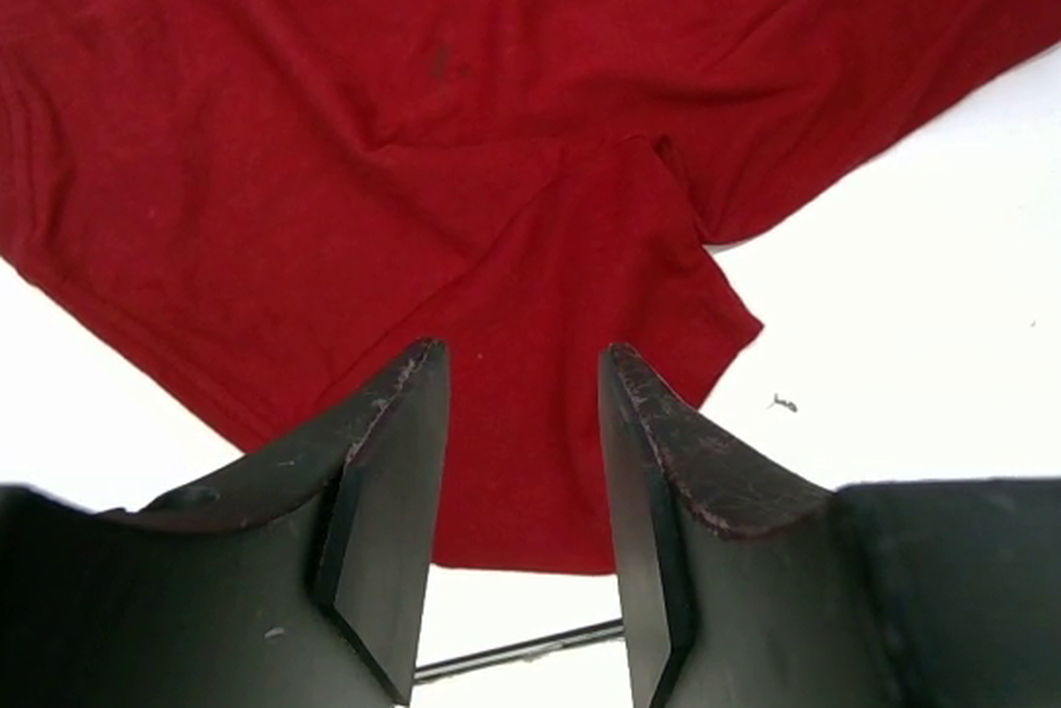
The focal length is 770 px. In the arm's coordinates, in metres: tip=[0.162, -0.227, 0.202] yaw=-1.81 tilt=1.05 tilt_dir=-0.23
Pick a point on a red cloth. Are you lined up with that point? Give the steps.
Red cloth: pixel (340, 79)
Where the gripper would land if lowered vertically: (547, 382)
Offset right in the image ≈ -0.095 m
Offset up in the image ≈ 0.137 m
Image right, in the arm's axes = (cos(yaw), sin(yaw)) = (cos(-1.81), sin(-1.81)) = (-0.237, -0.972)
Image up, in the arm's axes = (-sin(yaw), cos(yaw)) = (0.972, -0.237)
Move = offset right · image right + offset up · image up = -0.095 · (-0.237, -0.972) + 0.137 · (0.972, -0.237) = (0.156, 0.060) m
Goal = tip + move = (0.162, -0.227) + (0.156, 0.060) = (0.318, -0.167) m
Length of the move = √(0.156² + 0.060²) = 0.167 m
Lined up (within 0.02 m)? 0.167 ≥ 0.02, so no
